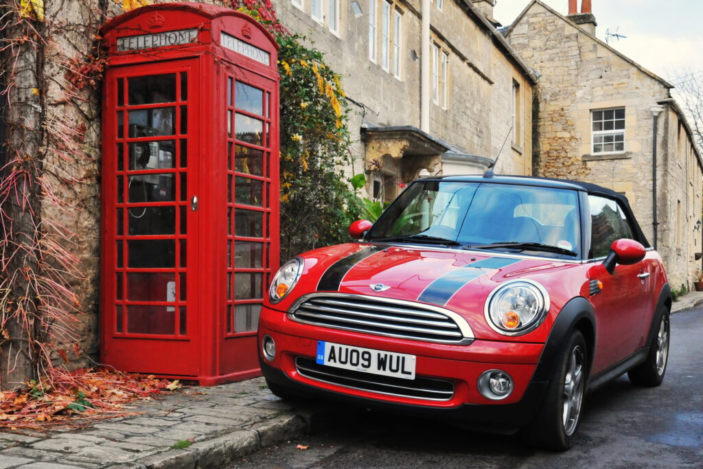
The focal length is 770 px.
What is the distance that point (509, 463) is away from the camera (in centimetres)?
437

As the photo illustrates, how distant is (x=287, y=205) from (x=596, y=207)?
4.21m

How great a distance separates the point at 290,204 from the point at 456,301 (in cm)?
511

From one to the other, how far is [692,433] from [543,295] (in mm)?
1794

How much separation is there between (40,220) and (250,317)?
1984 mm

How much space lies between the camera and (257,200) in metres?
6.65

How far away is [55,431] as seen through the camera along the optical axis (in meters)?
4.35

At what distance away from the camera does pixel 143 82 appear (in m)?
6.15

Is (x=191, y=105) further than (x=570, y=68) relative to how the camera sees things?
No

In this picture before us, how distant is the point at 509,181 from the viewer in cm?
581

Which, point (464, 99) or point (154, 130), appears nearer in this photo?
point (154, 130)

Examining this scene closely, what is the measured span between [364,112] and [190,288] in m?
7.58

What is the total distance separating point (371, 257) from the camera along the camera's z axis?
5059 mm

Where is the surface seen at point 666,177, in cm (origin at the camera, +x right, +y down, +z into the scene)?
(1056, -191, 2591)

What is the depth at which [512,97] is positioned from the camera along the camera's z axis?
25.2 metres

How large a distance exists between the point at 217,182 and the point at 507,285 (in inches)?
103

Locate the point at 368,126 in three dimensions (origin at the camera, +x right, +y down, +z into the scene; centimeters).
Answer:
(28, -180, 1286)

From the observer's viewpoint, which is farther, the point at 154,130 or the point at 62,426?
the point at 154,130

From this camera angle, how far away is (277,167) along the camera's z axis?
6910 mm

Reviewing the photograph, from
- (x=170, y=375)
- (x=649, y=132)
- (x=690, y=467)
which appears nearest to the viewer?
(x=690, y=467)

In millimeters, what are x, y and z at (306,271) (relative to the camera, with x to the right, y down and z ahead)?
(-286, 235, 4914)

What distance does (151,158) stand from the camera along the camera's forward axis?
20.2 ft

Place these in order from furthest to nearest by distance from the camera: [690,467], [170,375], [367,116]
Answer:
[367,116], [170,375], [690,467]
